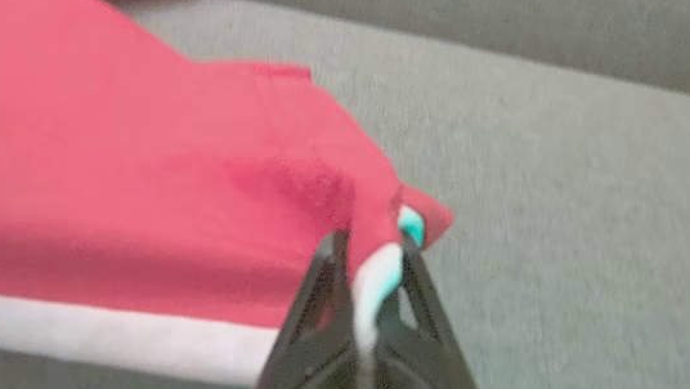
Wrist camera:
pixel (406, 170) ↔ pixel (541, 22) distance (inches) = 8
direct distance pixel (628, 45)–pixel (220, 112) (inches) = 12
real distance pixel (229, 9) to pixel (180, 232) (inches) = 6
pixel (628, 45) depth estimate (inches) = 15
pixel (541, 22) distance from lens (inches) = 15
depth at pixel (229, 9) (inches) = 10
